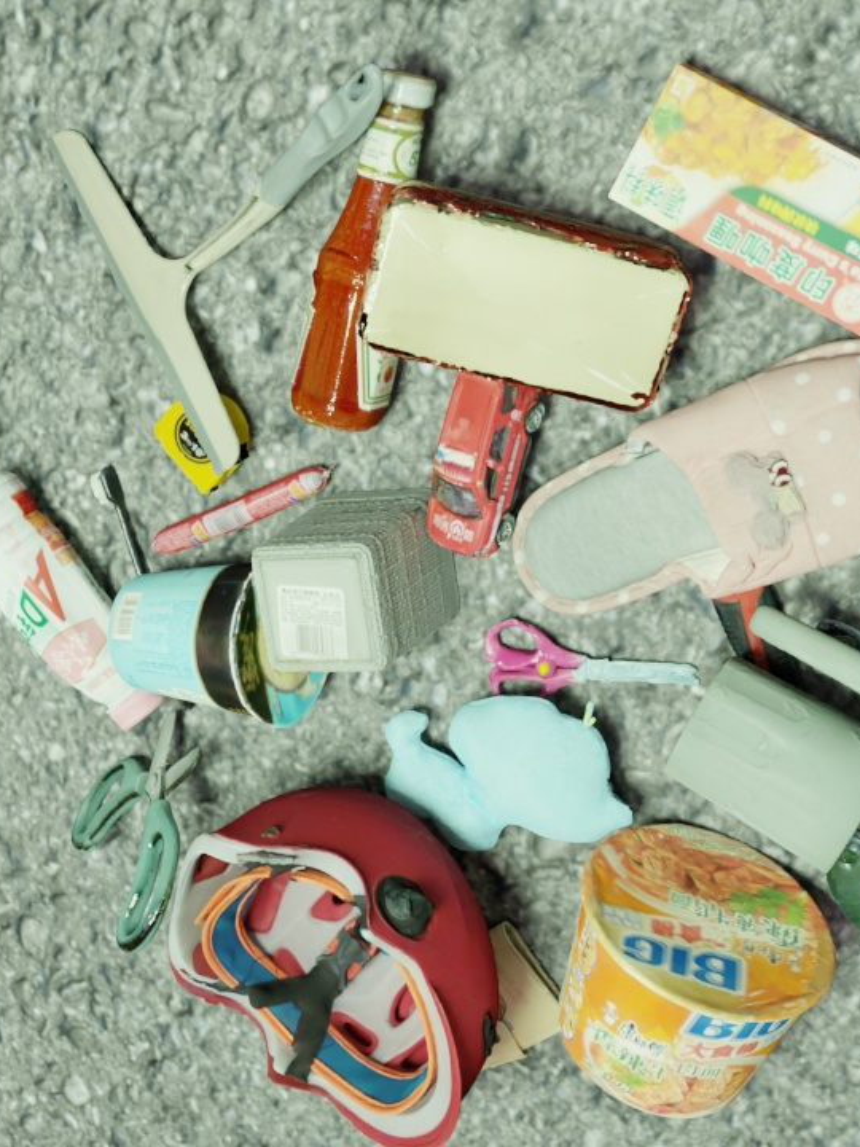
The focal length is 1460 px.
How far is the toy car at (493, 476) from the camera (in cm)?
86.0
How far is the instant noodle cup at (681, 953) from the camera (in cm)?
87.0
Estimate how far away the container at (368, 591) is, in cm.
89.0
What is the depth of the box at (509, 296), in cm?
78.7
